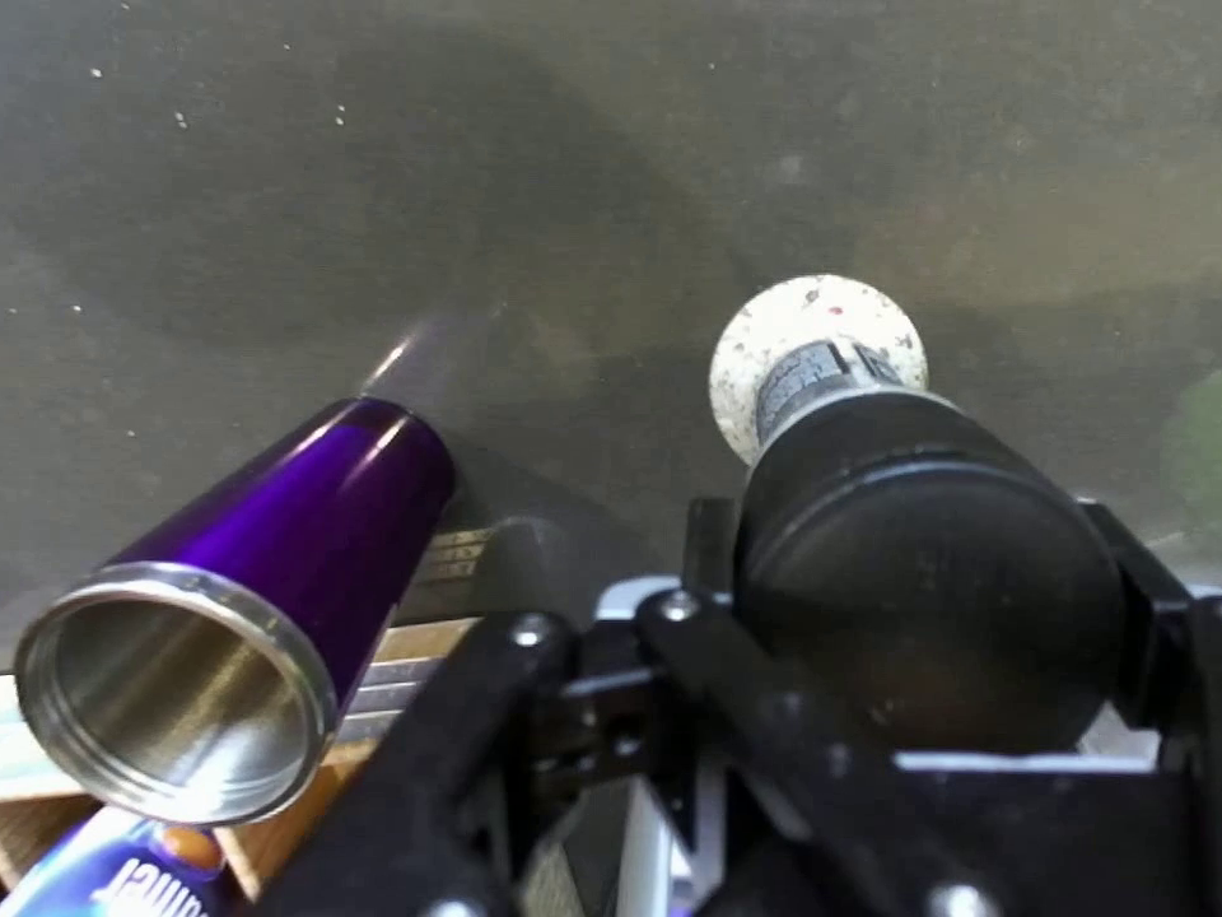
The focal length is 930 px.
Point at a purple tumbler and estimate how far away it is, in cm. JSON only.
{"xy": [299, 548], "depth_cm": 28.2}
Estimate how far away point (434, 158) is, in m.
0.344
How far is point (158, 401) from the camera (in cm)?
38.8
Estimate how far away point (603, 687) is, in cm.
11.4
